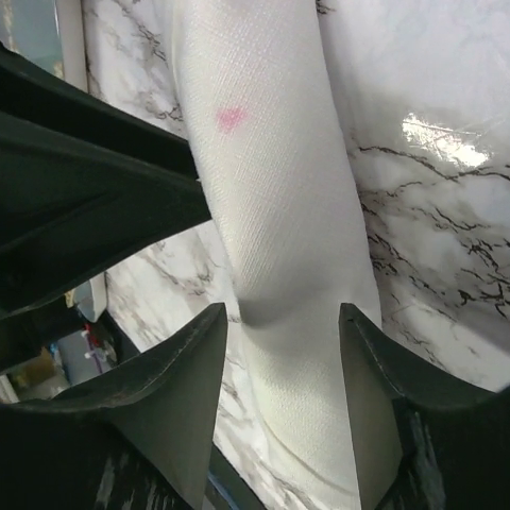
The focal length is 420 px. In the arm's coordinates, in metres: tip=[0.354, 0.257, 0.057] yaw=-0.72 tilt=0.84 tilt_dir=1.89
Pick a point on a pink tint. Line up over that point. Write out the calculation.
Pink tint: pixel (228, 117)
Spot straight below the gripper: (282, 312)
Offset right in the picture ≈ -0.017 m
Offset up in the picture ≈ 0.065 m
Picture right, in the arm's axes = (cos(yaw), sin(yaw)) = (cos(-0.72), sin(-0.72)) = (0.752, -0.659)
Picture up, in the arm's axes = (-sin(yaw), cos(yaw)) = (0.659, 0.752)
Move = offset right × picture right + offset up × picture up = -0.017 × (0.752, -0.659) + 0.065 × (0.659, 0.752) = (0.030, 0.060) m
Target = tip + move = (0.354, 0.257) + (0.030, 0.060) = (0.384, 0.317) m
Distance to move = √(0.030² + 0.060²) = 0.067 m
Lined up already (within 0.02 m)? 0.067 ≥ 0.02, so no
